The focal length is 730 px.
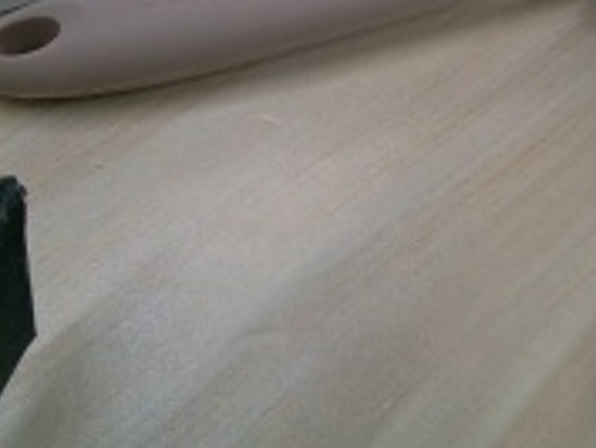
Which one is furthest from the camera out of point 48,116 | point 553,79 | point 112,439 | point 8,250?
point 553,79

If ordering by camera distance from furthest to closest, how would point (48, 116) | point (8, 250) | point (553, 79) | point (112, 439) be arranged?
1. point (553, 79)
2. point (48, 116)
3. point (112, 439)
4. point (8, 250)

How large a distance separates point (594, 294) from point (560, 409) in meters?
0.02

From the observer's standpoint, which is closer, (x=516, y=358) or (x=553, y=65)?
(x=516, y=358)

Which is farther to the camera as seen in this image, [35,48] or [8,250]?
[35,48]

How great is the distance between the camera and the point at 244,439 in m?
0.12

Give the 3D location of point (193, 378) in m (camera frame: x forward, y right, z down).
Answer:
(0.125, -0.018, 0.026)

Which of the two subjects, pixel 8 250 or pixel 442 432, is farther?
pixel 442 432

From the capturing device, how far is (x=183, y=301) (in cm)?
13.0

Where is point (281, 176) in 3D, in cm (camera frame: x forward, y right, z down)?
(14.3, -0.3, -0.9)

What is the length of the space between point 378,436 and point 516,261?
4.4 cm

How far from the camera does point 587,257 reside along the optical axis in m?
0.15

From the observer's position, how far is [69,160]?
137 millimetres

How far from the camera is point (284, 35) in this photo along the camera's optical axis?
0.473ft

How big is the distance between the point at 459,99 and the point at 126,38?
71mm

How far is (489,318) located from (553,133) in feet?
0.15

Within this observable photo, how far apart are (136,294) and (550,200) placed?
8.4 centimetres

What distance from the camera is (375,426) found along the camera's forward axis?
127 mm

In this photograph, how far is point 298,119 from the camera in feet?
0.49

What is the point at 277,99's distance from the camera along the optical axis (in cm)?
15.0

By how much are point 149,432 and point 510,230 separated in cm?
7.8

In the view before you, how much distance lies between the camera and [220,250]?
0.441ft

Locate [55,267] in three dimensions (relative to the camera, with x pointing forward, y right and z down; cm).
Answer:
(12.8, -4.3, 0.8)
